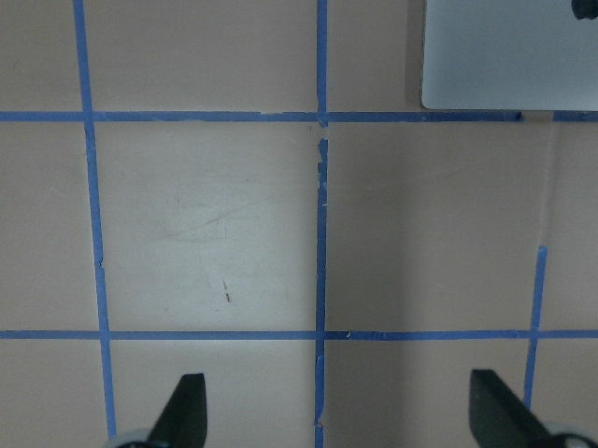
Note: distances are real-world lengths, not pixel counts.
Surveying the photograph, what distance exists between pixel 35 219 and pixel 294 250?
0.280m

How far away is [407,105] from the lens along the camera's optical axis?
1.457ft

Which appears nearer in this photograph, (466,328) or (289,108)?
(289,108)

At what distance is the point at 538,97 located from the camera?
0.438 m

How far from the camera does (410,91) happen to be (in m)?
0.442

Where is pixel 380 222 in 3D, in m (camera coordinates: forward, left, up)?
(0.466, -0.085, 0.003)

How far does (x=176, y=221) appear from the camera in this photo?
46.4 cm

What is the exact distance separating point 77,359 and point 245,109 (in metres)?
0.339

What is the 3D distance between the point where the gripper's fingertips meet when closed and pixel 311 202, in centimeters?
31.2

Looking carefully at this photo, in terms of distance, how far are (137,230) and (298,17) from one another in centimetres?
27.5

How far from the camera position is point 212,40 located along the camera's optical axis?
0.432 metres

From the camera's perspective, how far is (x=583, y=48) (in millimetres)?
429

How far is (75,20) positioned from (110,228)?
21.1 cm

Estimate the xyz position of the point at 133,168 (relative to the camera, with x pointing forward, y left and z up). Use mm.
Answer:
(454, 176, 60)

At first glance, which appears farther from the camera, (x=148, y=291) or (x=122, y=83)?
(x=148, y=291)

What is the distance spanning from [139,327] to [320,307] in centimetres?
20.4

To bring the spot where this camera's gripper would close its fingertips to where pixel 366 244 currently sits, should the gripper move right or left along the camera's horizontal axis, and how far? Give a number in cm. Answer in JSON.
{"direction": "right", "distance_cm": 5.8}

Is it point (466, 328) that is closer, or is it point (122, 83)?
point (122, 83)

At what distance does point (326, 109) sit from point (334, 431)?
0.368 m

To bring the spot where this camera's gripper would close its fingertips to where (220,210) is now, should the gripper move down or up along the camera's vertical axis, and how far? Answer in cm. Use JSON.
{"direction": "up", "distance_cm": 7.4}

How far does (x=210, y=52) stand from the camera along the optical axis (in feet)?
1.424

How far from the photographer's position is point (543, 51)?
16.91 inches

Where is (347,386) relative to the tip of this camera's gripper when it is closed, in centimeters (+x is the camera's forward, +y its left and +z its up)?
(33.9, -4.0, -12.8)

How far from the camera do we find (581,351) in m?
0.494

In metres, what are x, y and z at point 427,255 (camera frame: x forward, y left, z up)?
(0.472, -0.137, -0.032)
